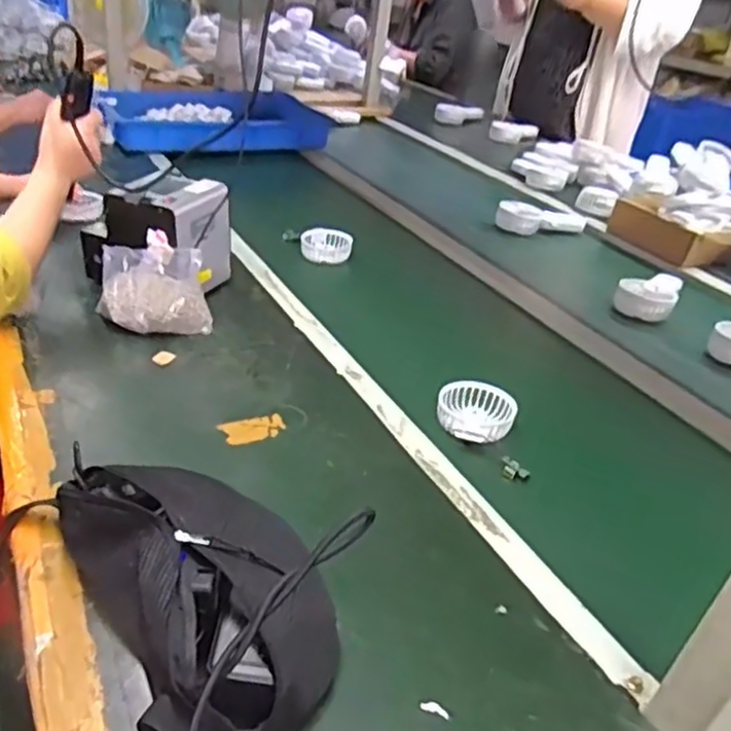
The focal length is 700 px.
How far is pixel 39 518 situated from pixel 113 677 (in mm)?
190

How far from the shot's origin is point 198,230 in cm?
92.7

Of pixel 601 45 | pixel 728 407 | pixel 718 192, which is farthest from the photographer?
pixel 601 45

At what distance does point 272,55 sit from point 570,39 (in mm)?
876

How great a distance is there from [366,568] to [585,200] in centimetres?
122.2

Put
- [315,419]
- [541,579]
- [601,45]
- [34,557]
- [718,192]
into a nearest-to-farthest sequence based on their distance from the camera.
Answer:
[34,557] → [541,579] → [315,419] → [718,192] → [601,45]

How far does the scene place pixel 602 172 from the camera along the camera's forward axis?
172.8cm

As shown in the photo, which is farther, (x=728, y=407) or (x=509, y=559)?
(x=728, y=407)

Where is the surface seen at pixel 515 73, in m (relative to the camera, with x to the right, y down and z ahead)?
(0.402, -0.801, 2.124)

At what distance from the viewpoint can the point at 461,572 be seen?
0.610 metres

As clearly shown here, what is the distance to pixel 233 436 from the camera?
2.424 feet

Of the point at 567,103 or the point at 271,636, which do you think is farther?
the point at 567,103

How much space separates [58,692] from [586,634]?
1.342 feet

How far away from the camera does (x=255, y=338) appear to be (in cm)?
93.1

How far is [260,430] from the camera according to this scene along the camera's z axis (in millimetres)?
752

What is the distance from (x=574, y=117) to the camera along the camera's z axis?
2.048m

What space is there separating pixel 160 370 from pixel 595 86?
5.277 feet

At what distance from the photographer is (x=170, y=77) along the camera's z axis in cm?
192.2

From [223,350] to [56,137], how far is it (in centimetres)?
36.0

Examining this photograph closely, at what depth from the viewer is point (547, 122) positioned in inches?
82.28

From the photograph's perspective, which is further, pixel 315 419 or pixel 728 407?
pixel 728 407

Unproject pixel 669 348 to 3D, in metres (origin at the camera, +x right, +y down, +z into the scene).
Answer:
(0.458, -0.020, 1.151)

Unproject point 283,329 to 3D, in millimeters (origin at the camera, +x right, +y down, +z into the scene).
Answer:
(-115, -47, 958)
